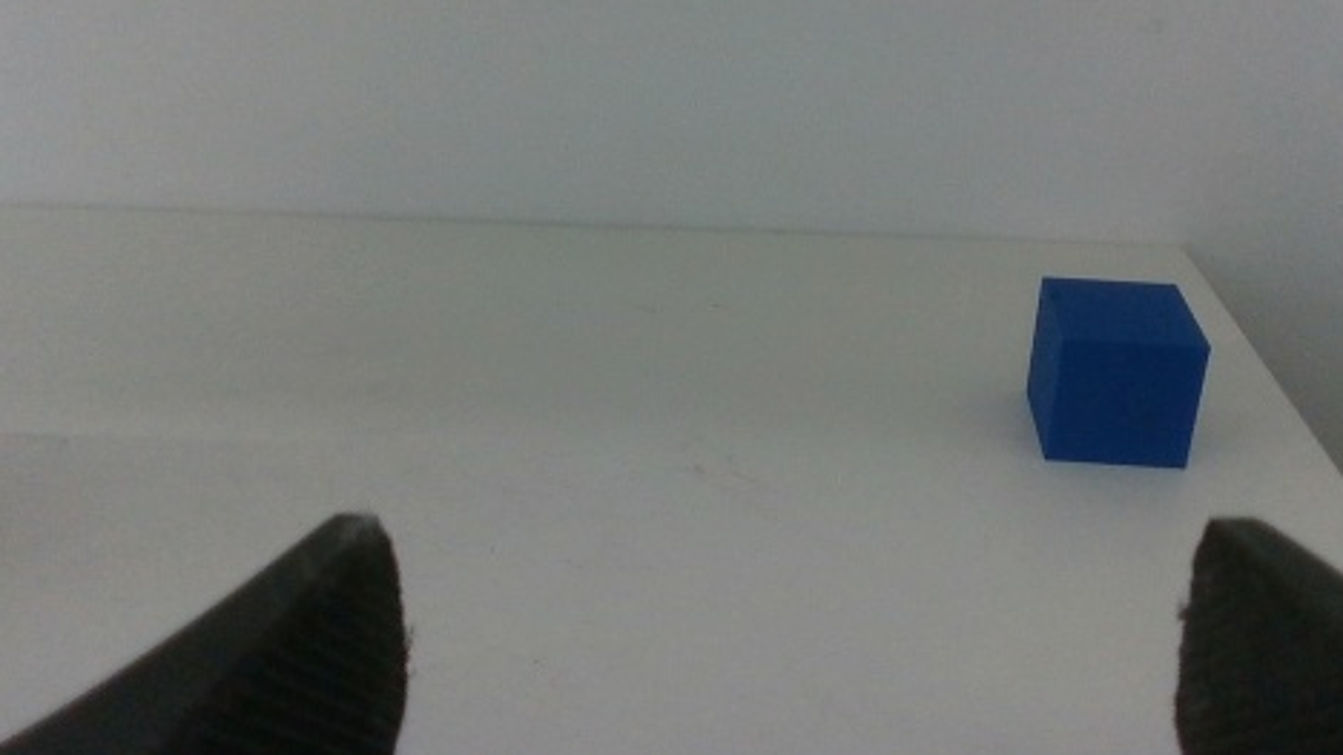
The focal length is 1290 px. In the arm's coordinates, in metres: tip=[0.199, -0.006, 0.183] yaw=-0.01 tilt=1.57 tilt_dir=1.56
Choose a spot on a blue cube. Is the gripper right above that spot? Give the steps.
Blue cube: pixel (1117, 340)
Spot straight below the gripper: below the image
Error right in the image ~ 0.133 m
Error up in the image ~ 0.326 m
Image right, in the arm's axes = (cos(yaw), sin(yaw)) = (cos(-0.01), sin(-0.01)) = (1.000, -0.010)
Image up, in the arm's axes = (-sin(yaw), cos(yaw)) = (0.010, 1.000)
Move = error right * image right + error up * image up = 0.133 * (1.000, -0.010) + 0.326 * (0.010, 1.000) = (0.136, 0.325) m
Target = tip + move = (0.199, -0.006) + (0.136, 0.325) = (0.335, 0.319) m
Length of the move = sqrt(0.136**2 + 0.325**2) = 0.352 m
Lined up (within 0.02 m)? 0.352 >= 0.02, so no
